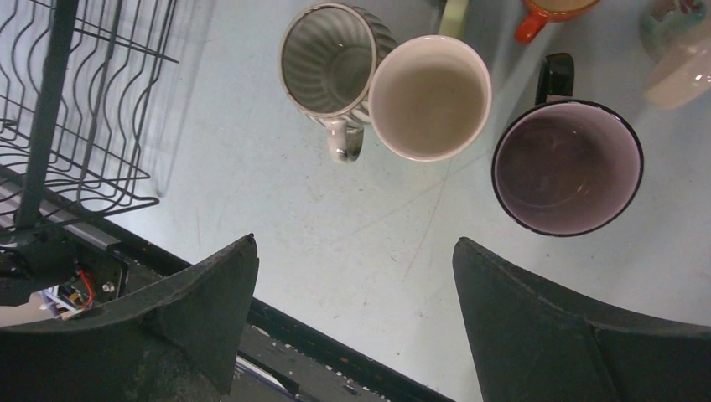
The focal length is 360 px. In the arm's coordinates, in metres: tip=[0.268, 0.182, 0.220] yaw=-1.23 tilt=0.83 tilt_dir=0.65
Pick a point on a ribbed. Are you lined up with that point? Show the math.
Ribbed: pixel (327, 59)
Spot straight below the gripper: (426, 195)
Offset right in the picture ≈ -0.093 m
Offset up in the picture ≈ 0.130 m
Picture right, in the arm's axes = (cos(yaw), sin(yaw)) = (cos(-1.23), sin(-1.23)) = (0.334, -0.942)
Picture up, in the arm's axes = (-sin(yaw), cos(yaw)) = (0.942, 0.334)
Move = offset right × picture right + offset up × picture up = -0.093 × (0.334, -0.942) + 0.130 × (0.942, 0.334) = (0.091, 0.131) m
Goal = tip + move = (0.268, 0.182) + (0.091, 0.131) = (0.359, 0.313) m
Length of the move = √(0.091² + 0.131²) = 0.160 m
Lined up (within 0.02 m)? 0.160 ≥ 0.02, so no
